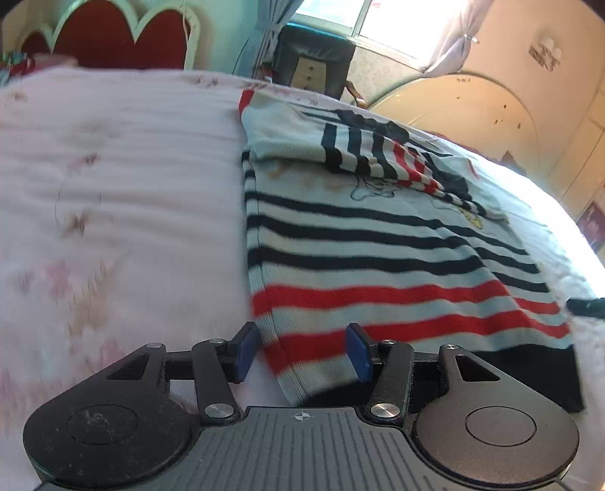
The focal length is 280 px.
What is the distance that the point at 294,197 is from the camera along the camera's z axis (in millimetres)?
244

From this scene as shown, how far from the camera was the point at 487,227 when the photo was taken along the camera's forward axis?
0.348 meters

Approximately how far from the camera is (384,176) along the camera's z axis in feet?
1.046

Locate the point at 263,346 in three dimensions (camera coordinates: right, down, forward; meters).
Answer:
(-0.021, 0.048, 0.153)

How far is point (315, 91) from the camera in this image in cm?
142.1

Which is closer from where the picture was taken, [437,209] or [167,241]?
[167,241]

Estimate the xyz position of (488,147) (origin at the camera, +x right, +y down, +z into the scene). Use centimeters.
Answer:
(155.2, -95.2, 183.5)

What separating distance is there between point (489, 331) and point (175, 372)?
222 millimetres

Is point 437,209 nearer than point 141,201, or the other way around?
point 141,201

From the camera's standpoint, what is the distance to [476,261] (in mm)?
246

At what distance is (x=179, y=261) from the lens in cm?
17.4

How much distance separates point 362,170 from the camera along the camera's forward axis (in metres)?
0.306

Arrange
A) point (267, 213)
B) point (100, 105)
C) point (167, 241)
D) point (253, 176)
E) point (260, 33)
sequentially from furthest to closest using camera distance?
point (260, 33), point (100, 105), point (253, 176), point (267, 213), point (167, 241)

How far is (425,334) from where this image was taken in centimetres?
16.9

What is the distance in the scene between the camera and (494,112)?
1591 millimetres

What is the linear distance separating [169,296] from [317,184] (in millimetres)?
174

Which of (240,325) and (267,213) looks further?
(267,213)

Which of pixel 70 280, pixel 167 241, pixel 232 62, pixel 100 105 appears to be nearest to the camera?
pixel 70 280

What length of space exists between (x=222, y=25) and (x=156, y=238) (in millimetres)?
1694

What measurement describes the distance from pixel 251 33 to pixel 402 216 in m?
1.499

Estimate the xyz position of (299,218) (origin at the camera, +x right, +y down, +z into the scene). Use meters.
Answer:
(-0.002, -0.036, 0.228)

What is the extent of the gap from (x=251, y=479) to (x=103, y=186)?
24.6cm

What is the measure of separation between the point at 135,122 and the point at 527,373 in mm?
484
